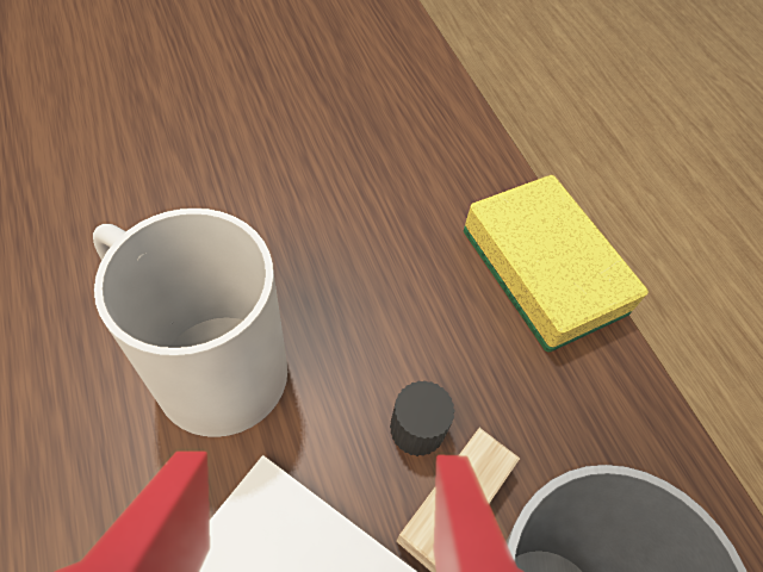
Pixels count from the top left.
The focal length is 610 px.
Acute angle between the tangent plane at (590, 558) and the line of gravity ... 8 deg
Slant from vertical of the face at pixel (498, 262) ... 1 deg
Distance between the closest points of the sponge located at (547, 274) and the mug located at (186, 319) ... 5.5 in
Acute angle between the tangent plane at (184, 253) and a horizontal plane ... 90 deg
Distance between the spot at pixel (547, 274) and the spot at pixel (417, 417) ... 4.7 in
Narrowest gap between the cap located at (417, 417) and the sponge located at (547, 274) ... 3.0 in
